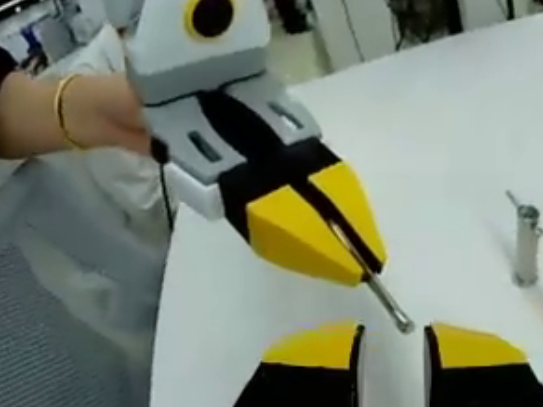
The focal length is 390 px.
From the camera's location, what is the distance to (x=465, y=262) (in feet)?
0.792

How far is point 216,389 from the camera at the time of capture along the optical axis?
25.3 centimetres

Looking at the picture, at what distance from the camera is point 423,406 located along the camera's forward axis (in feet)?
0.616

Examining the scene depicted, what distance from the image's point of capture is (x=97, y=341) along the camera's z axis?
302 mm

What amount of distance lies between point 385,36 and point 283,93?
1.899m

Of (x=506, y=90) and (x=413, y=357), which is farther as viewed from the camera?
(x=506, y=90)

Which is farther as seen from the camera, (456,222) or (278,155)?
(456,222)

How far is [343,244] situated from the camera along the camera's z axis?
0.467 ft

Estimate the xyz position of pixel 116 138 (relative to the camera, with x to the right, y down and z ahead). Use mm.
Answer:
(-112, -41, 261)

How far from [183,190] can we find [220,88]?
6.7 centimetres

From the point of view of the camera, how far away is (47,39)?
3.108 m

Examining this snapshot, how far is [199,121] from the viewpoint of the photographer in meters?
0.184

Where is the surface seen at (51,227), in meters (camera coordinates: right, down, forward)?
(-0.206, 0.028, 0.322)

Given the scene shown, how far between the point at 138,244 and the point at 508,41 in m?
0.537

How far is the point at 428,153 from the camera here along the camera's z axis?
34.0cm

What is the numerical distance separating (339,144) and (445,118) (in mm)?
115

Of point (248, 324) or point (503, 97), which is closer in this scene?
point (248, 324)
